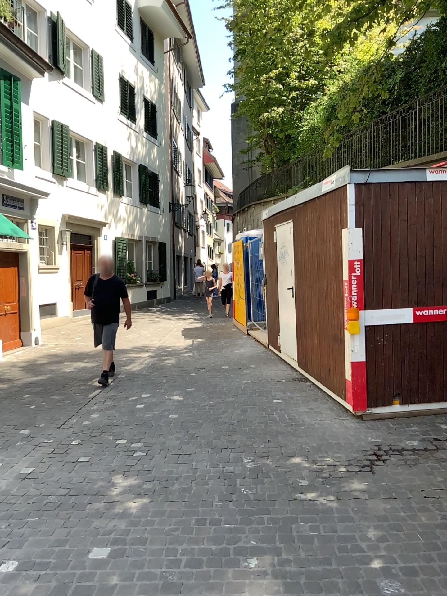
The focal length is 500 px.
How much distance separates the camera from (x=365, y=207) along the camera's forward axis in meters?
4.88

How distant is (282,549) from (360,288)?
9.05ft

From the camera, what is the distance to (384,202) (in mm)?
4859

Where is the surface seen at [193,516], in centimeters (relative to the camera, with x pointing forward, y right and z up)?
(314, -20, -140)

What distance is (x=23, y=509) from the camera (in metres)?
3.34

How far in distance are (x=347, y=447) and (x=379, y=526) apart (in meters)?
1.26

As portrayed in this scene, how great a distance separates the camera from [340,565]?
2.59m

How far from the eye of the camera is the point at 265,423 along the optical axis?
4867 mm

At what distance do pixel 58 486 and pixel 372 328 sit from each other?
3133 millimetres

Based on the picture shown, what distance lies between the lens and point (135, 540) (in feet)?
9.51

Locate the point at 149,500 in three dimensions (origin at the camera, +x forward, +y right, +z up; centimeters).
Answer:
(338, -51, -139)

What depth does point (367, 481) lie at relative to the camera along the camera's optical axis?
352 cm

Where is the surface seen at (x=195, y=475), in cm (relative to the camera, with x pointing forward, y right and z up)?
(377, -22, -136)

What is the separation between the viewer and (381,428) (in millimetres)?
4598

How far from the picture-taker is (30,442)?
15.0ft
